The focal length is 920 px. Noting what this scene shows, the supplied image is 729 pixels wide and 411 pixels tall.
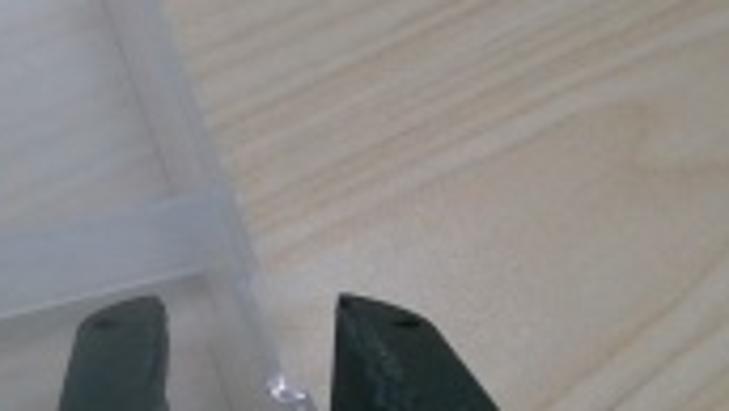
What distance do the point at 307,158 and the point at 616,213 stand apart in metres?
0.051

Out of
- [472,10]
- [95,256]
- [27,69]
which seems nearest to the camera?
[95,256]

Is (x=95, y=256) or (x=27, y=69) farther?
(x=27, y=69)

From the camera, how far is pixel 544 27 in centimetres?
18.4

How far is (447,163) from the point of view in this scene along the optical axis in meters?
0.161

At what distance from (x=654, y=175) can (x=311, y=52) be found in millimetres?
61

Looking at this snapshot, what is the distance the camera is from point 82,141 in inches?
5.74

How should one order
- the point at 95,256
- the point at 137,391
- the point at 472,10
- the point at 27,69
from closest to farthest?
the point at 137,391
the point at 95,256
the point at 27,69
the point at 472,10

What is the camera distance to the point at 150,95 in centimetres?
15.2

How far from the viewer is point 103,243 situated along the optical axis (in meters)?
0.122

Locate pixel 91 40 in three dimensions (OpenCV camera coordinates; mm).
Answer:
(-48, -29, 158)

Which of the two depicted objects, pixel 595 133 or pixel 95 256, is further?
pixel 595 133

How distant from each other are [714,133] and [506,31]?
0.130ft

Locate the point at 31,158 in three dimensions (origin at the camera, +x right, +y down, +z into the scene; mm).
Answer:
(-53, -8, 142)

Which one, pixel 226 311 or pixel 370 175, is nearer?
pixel 226 311

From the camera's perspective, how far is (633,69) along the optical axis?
18.3 centimetres

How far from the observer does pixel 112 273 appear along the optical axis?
0.404 ft

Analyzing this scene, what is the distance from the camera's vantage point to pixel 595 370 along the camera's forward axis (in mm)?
145

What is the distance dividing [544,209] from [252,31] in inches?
2.31

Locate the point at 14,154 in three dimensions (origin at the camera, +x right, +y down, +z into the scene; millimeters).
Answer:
(-56, -9, 141)

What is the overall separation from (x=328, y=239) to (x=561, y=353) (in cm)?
3.9

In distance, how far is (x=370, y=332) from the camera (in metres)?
0.093

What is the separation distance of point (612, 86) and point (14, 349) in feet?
0.381
